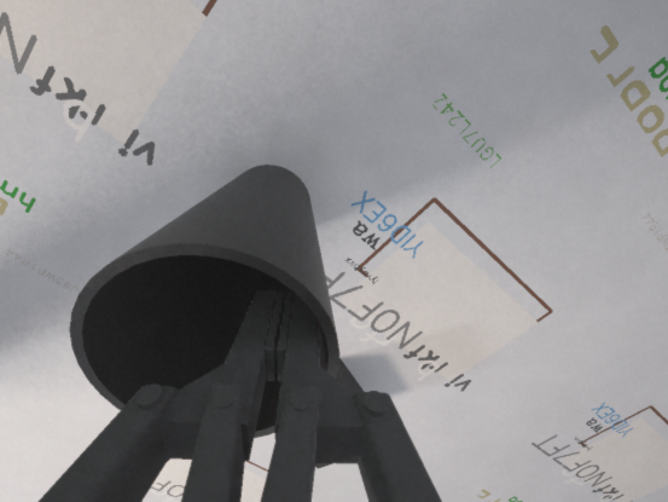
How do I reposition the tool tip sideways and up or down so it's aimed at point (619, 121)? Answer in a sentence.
The in-plane displacement between the gripper axis and point (619, 121) amounts to 17.7 centimetres right and 5.0 centimetres up.
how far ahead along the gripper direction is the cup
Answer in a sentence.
Along where the gripper points, the separation between its tips and the cup is 2.7 centimetres.
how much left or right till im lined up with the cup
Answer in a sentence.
The sideways correction needed to align the end effector with the cup is 4.0 centimetres left.
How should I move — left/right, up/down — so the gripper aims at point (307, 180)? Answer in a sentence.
Relative to where the gripper currently aims, point (307, 180) lies 0.3 centimetres right and 1.7 centimetres up.
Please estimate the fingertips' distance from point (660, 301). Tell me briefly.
Distance from the fingertips to point (660, 301): 28.2 centimetres.
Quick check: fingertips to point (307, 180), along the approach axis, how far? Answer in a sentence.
Depth-wise, along the approach, point (307, 180) lies in front of the fingers by 9.1 centimetres.
